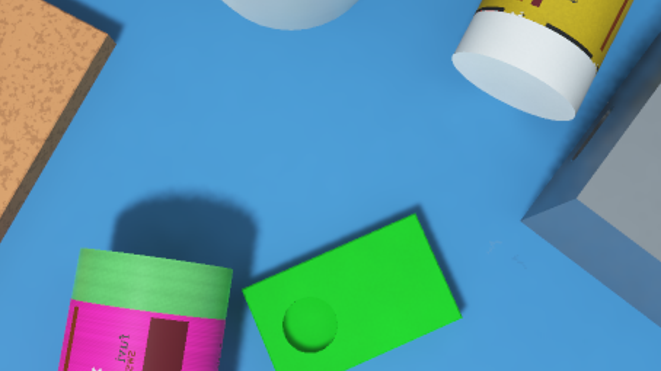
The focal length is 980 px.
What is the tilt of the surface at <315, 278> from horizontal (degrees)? 0 degrees
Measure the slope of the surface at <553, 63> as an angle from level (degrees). 17 degrees
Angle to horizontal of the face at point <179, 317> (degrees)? 32 degrees
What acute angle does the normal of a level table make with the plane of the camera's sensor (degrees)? 83 degrees
